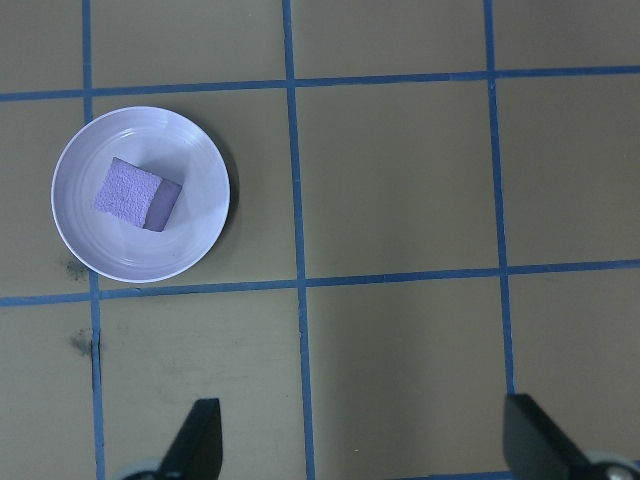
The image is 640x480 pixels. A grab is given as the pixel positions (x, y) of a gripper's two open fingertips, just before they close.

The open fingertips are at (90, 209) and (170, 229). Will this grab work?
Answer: Yes

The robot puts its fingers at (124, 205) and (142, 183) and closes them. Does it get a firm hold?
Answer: No

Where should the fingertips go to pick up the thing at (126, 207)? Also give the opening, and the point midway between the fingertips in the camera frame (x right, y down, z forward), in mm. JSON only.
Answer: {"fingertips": [[128, 156], [150, 236]], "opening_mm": 90, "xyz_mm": [-201, -44, 498]}

